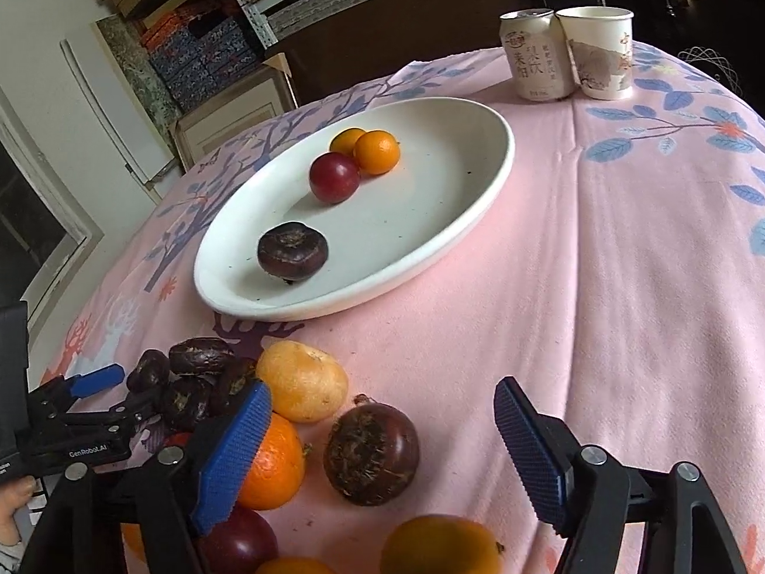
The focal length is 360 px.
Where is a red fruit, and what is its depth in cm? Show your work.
Location: (334, 177)
Endpoints: (311, 191), (356, 164)
Size in the image = √((356 − 311)² + (191 − 164)²) = 52 px
Actual size ≈ 4.0 cm
Depth = focal length × actual size ÷ size in the image = 360 × 4.0 ÷ 52 = 27.7 cm
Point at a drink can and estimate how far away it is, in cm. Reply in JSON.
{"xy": [533, 57], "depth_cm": 25.9}
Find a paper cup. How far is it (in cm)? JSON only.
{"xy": [602, 50], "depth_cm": 21.4}
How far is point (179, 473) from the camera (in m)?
0.065
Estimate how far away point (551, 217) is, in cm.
19.1
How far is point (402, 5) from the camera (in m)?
0.839
